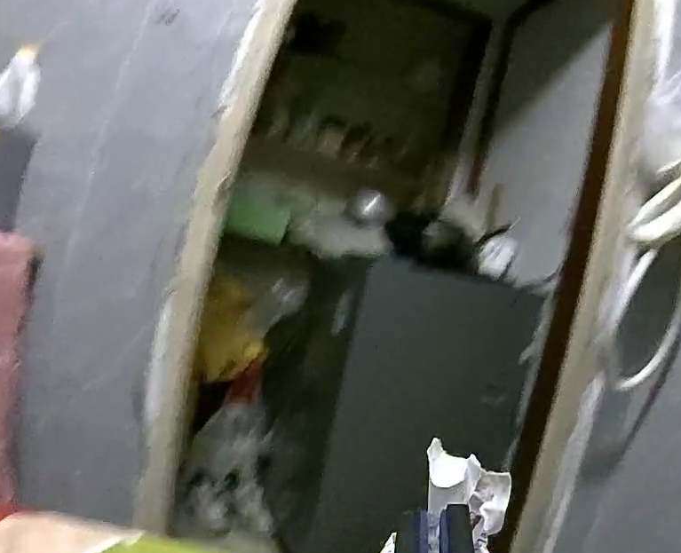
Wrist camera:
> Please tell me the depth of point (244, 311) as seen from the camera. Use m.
Maybe 1.756 m.
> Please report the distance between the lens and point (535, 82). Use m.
That's 1.733 m.
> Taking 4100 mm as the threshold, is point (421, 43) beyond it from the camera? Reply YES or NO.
NO.
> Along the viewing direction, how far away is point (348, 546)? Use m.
1.184 m or so.
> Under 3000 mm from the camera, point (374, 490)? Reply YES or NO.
YES.
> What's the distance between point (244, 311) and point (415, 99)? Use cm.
approx 111.1 cm
